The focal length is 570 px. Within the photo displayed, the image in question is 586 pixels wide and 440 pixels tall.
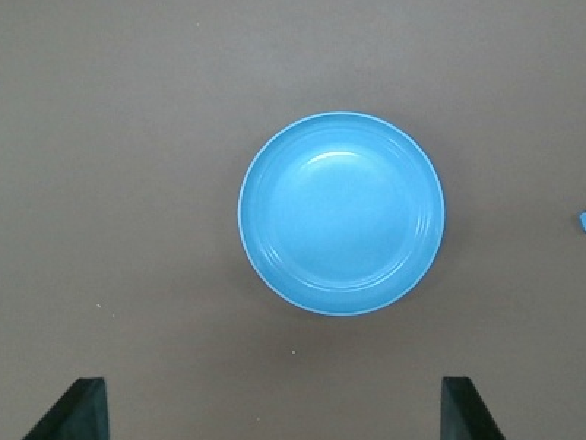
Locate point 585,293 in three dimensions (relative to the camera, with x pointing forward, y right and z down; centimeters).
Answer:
(56.4, 29.4, 7.3)

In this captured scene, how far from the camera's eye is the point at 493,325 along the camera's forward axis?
574mm

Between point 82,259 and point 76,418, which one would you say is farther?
point 82,259

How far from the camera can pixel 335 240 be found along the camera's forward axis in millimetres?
562

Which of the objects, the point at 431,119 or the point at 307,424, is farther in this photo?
the point at 307,424

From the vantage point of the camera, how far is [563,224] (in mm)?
555

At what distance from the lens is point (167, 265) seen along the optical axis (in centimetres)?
58.5

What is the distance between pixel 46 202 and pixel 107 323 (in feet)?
0.457

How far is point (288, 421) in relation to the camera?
1.979ft

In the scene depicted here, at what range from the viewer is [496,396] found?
23.05 inches

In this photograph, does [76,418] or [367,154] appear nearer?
[76,418]

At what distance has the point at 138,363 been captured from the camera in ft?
1.980

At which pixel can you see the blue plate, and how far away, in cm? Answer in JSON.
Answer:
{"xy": [341, 215], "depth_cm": 55.9}

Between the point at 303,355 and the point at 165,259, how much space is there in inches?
6.74

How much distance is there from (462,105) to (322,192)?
0.530 feet

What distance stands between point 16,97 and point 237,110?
0.735ft

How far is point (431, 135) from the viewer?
550 millimetres

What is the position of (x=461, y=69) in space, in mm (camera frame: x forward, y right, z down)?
(538, 164, -147)
